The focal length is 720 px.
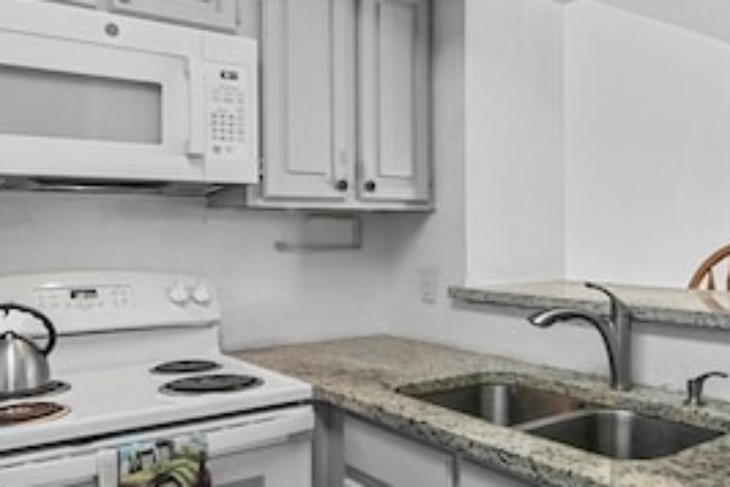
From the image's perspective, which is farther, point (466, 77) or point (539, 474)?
point (466, 77)

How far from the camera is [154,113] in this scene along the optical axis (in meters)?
1.91

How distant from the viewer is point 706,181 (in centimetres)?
399

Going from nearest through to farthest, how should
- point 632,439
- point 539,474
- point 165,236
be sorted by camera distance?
point 539,474 < point 632,439 < point 165,236

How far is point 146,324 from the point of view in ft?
6.95

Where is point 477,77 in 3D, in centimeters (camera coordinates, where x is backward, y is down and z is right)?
(-243, -57, 40)

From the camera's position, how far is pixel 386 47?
242 centimetres

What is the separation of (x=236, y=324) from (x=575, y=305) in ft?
3.70

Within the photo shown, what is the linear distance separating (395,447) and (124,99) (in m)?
1.09

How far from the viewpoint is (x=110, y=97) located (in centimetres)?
186

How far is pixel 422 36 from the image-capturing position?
252cm

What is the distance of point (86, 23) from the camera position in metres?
1.80

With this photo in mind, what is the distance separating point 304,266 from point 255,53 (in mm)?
817

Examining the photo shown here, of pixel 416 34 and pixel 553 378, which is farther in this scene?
pixel 416 34

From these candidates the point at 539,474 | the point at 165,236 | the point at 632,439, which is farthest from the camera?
the point at 165,236

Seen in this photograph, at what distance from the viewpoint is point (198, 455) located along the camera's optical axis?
1.55 metres

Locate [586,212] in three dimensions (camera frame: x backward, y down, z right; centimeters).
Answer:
(-331, -15, 107)

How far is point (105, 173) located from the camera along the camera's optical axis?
1.83 m

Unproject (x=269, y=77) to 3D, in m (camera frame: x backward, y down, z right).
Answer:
(-2.15, -0.49, -0.26)

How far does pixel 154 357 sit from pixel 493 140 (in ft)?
4.24

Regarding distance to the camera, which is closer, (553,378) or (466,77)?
(553,378)

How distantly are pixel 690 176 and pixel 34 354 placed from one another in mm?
3415

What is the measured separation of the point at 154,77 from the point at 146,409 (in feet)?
2.71
